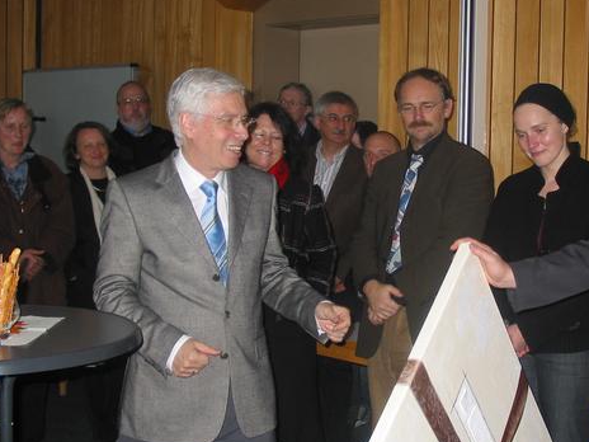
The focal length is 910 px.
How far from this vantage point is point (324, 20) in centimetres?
934

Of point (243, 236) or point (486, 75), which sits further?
point (486, 75)

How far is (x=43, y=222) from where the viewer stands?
477 centimetres

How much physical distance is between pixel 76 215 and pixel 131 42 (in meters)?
2.70

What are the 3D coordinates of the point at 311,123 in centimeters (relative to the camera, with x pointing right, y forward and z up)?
(11, 599, 64)

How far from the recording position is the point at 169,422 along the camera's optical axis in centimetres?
251

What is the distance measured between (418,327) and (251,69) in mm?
3744

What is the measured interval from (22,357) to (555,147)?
1785mm

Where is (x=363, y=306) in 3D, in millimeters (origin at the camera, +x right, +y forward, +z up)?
(278, 3633, -344)

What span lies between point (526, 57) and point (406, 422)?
12.0ft

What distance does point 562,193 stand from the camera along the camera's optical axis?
2.89 metres

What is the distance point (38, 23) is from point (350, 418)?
4808mm

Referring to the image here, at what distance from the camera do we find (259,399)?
2.60 m

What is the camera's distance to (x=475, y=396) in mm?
1482

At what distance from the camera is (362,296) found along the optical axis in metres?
3.51

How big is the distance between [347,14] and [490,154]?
4794 millimetres

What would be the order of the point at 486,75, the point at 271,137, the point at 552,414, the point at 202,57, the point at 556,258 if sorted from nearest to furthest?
the point at 556,258
the point at 552,414
the point at 271,137
the point at 486,75
the point at 202,57

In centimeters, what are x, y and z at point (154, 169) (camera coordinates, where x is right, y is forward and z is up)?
(-40, 262, 15)

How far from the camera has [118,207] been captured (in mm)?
2520

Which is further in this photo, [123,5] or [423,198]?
[123,5]

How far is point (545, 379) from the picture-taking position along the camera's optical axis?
2858 mm

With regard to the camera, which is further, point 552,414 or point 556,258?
point 552,414

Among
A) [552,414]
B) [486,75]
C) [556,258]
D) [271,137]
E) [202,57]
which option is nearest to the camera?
[556,258]
